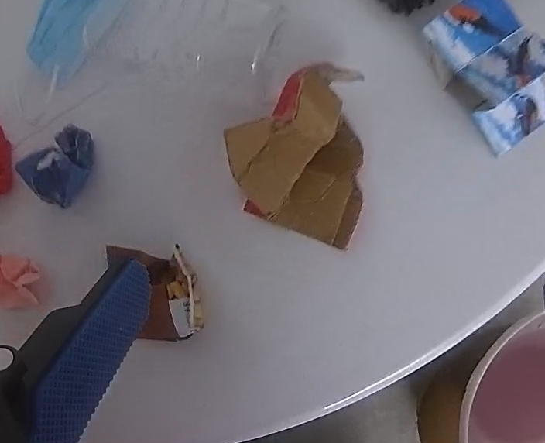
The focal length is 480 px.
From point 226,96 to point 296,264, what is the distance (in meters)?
0.11

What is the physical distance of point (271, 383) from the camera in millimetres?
234

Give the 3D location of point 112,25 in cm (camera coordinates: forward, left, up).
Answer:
(32.3, 12.5, 13.9)

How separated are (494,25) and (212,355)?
0.23 meters

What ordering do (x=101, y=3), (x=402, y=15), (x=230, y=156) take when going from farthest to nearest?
(x=101, y=3), (x=402, y=15), (x=230, y=156)

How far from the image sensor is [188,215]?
267mm

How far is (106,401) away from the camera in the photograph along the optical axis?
251mm

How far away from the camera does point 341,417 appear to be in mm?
907

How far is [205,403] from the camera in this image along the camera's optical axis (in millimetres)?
239

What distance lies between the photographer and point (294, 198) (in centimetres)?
24.4

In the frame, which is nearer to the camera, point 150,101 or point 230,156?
point 230,156

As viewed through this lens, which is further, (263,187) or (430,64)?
(430,64)

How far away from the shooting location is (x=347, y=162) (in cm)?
24.1

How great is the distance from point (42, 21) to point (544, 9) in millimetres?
352

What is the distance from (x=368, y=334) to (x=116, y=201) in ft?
0.54

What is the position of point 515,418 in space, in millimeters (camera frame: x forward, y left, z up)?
(554, -312, -286)

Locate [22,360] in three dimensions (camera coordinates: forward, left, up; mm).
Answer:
(81, 48, -29)

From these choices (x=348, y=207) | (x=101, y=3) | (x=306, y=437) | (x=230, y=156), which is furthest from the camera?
(x=306, y=437)

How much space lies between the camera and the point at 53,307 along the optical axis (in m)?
0.27

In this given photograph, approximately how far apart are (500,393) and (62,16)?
654 millimetres

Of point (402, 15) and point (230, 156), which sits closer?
point (230, 156)

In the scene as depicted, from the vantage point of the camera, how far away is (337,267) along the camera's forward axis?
0.24m

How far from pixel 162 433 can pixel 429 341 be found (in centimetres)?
14.9
